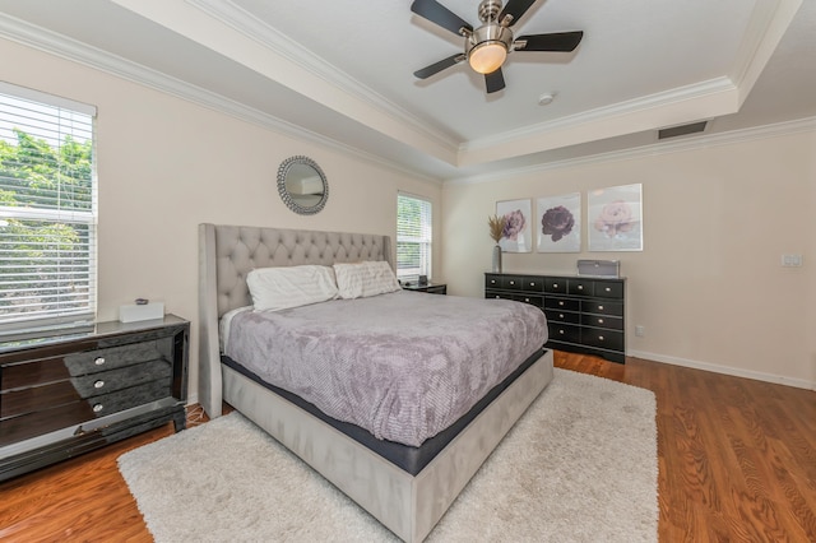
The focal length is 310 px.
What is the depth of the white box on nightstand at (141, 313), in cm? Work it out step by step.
Edge pixels: (119, 314), (164, 310)
True size ~ 32.8 cm
Size in pixels = sqrt((164 - 119)**2 + (314 - 310)**2) = 45 px
Depth = focal length * true size / size in pixels = 310 * 32.8 / 45 = 226.0 cm
